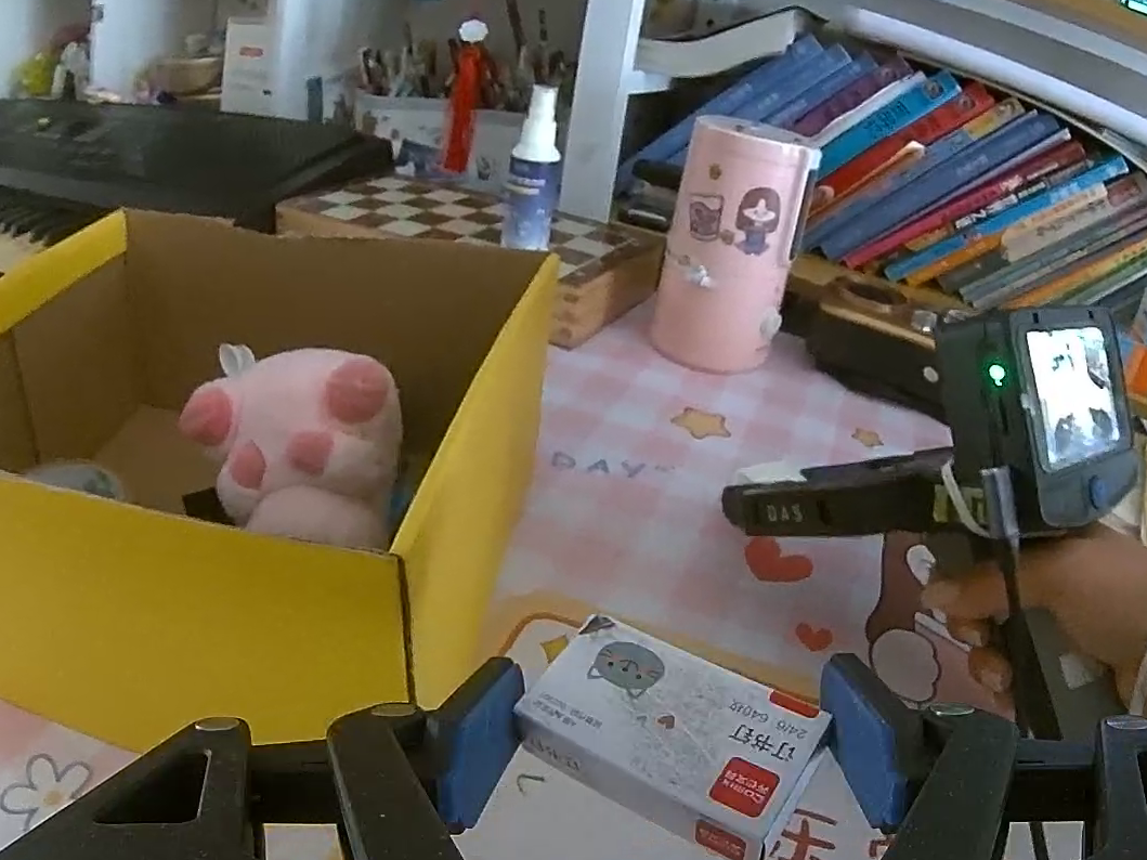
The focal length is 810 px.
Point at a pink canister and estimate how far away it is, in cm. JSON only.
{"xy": [746, 178], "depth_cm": 46.4}
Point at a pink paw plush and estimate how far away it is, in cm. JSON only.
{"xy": [301, 431], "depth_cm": 25.8}
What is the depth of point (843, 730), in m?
0.125
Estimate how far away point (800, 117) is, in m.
0.620
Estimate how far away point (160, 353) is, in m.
0.360
